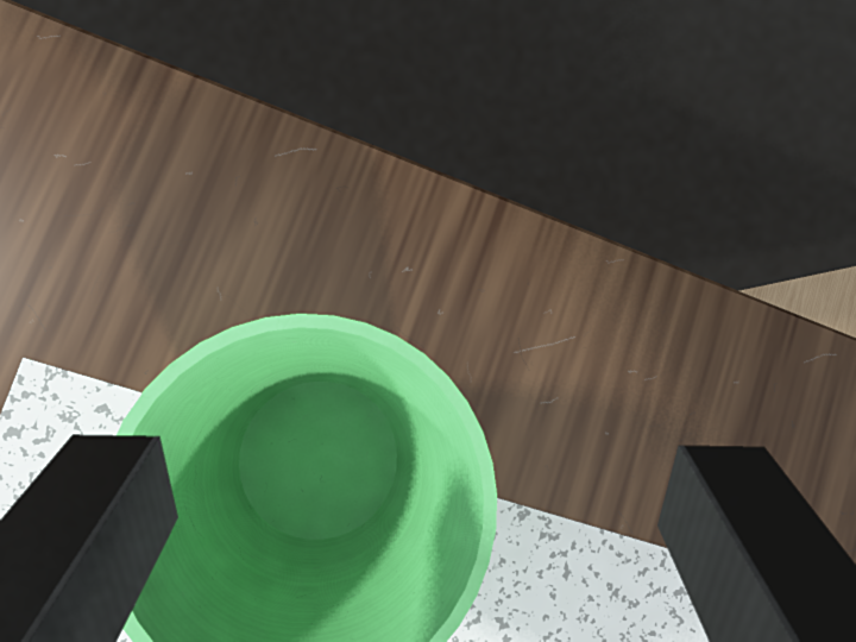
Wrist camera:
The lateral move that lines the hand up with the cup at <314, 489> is 0.037 metres left.
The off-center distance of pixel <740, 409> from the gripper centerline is 0.121 metres right.
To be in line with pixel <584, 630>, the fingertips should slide 0.057 metres right.
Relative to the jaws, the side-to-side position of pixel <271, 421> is 0.051 metres left.
